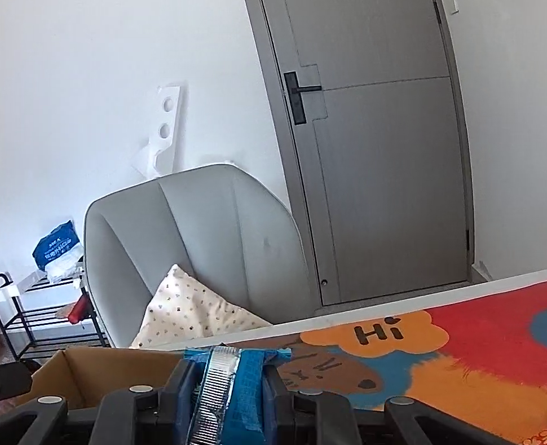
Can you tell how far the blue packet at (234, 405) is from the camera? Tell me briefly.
0.1 m.

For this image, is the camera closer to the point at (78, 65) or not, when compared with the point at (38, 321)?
yes

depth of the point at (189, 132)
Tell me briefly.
Maybe 1.8 m.

